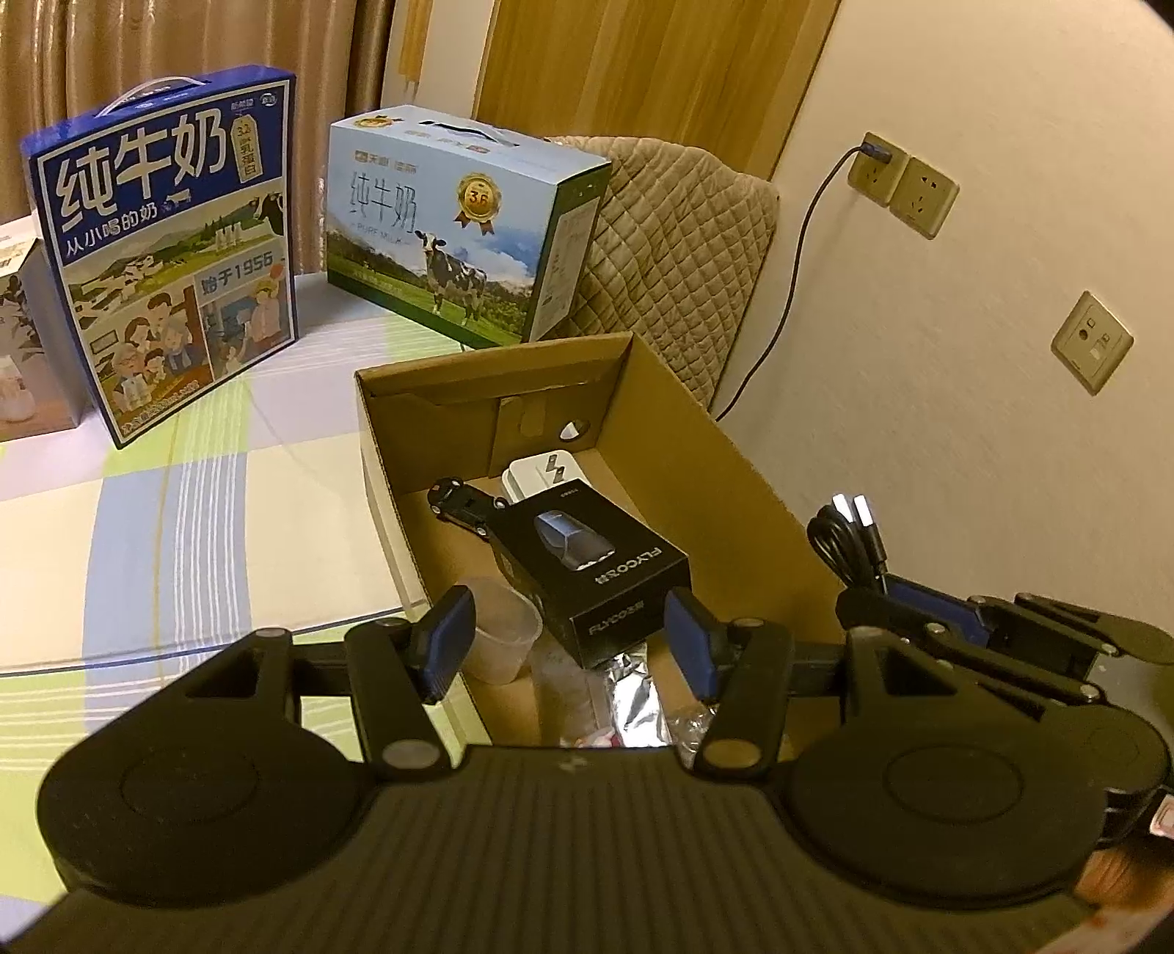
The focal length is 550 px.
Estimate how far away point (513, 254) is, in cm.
46.4
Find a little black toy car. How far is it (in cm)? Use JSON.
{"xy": [467, 503], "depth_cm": 40.2}
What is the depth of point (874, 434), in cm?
71.7
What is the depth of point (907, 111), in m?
0.524
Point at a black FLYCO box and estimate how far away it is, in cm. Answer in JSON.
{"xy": [595, 572], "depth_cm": 30.6}
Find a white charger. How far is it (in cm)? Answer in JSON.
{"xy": [538, 475], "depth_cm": 42.1}
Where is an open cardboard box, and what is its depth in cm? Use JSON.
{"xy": [734, 469], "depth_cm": 34.6}
